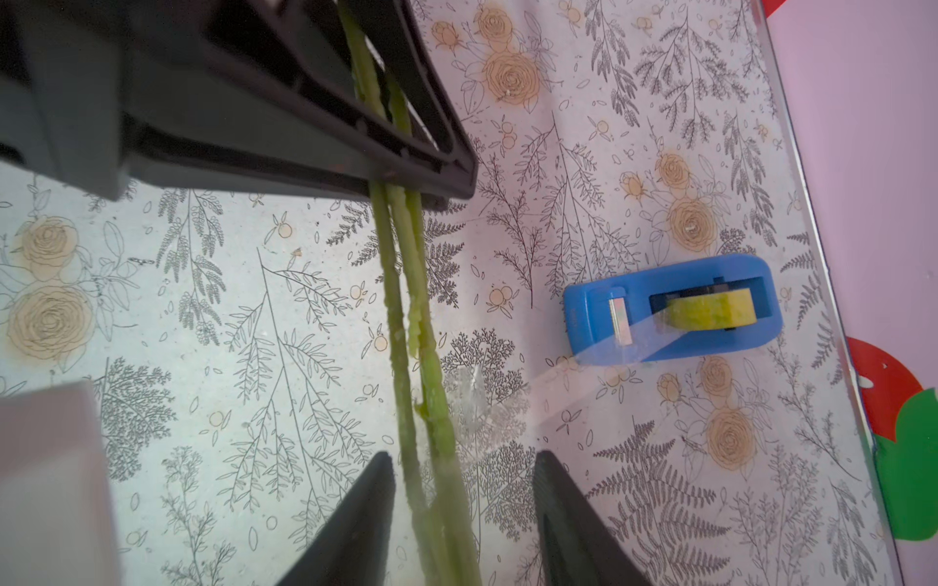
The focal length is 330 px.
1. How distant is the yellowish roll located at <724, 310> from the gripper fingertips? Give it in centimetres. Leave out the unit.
17.1
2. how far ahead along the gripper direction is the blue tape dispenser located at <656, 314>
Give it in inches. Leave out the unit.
4.4
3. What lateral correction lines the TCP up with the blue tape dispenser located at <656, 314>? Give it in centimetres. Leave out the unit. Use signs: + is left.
-11.6
